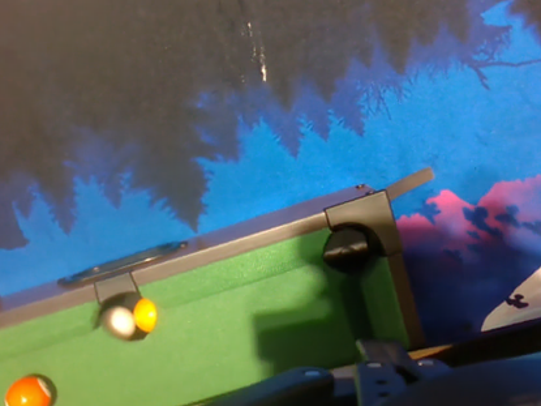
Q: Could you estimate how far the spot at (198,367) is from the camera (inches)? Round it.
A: ~15 inches.
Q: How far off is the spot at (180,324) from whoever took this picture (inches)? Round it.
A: ~15 inches.
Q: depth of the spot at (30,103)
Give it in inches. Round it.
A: ~16 inches.
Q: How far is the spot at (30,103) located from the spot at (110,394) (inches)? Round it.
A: ~8 inches.
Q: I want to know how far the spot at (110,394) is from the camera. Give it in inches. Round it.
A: ~15 inches.
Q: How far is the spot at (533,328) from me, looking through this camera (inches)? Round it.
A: ~13 inches.
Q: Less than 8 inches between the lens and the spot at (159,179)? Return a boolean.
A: False
